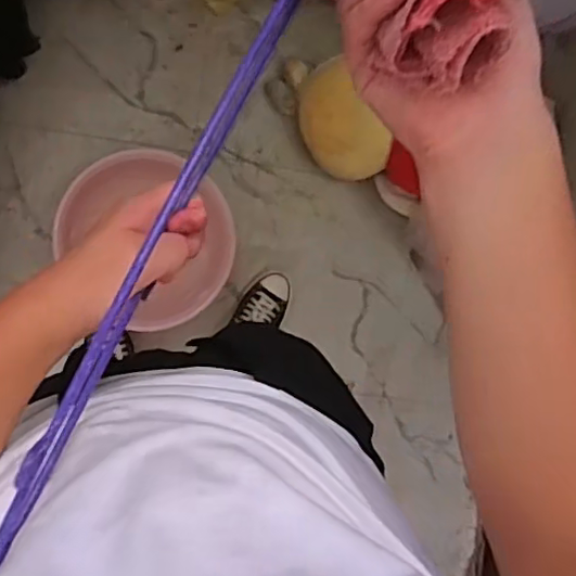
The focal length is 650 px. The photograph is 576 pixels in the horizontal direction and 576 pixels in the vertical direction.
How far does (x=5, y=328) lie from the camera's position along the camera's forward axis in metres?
0.374

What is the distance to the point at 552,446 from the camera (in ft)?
1.215

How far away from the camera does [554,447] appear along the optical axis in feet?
1.215

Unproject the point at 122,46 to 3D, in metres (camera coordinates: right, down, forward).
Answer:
(-0.363, -0.521, 1.368)

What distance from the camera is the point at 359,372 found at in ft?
5.078

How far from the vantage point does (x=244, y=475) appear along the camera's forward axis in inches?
12.83

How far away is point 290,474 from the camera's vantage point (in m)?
0.337

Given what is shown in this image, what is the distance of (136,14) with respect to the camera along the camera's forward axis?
4.468 feet

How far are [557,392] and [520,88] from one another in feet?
0.522

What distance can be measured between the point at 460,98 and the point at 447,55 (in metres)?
0.034

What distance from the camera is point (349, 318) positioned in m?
1.539

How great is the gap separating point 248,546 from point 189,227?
225 millimetres

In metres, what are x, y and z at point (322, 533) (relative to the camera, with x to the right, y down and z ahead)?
(0.013, 0.110, 0.301)

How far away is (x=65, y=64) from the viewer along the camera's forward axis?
51.93 inches

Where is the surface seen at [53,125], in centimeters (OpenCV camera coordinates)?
(-50.5, -34.8, 133.6)

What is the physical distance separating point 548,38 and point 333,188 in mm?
509
